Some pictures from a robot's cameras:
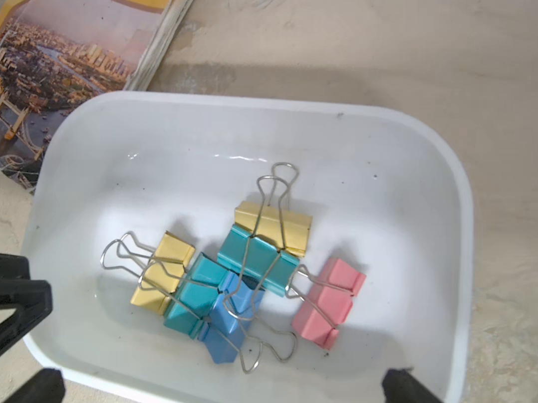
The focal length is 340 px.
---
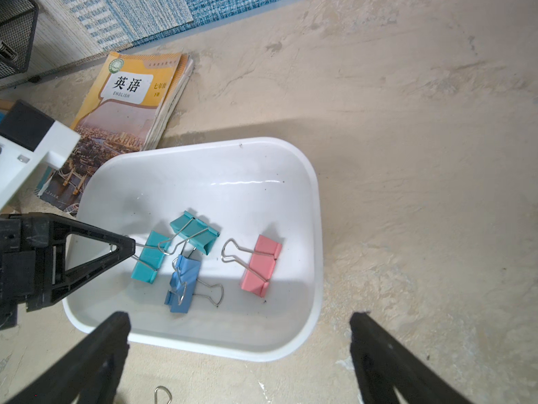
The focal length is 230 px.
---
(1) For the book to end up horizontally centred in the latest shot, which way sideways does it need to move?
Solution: Right
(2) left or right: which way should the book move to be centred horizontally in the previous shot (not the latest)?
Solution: Right
